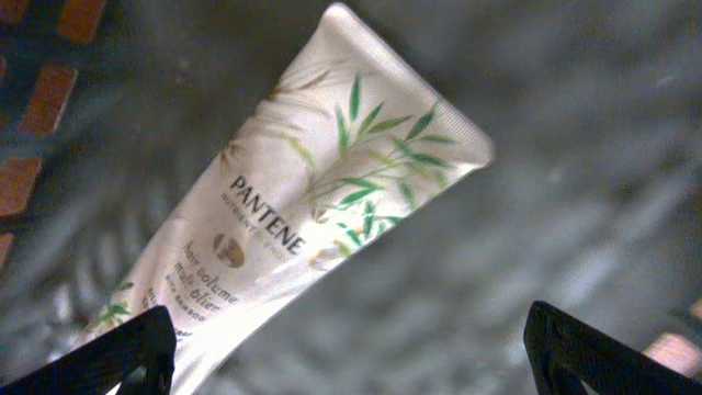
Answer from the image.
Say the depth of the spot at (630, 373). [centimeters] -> 6 centimeters.
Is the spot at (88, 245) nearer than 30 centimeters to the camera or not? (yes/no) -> yes
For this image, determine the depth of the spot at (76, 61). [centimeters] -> About 14 centimeters from the camera.
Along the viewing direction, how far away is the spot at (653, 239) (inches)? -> Somewhere near 5 inches.
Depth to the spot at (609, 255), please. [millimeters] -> Its depth is about 143 millimeters.
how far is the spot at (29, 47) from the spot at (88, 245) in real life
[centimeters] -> They're about 8 centimeters apart.
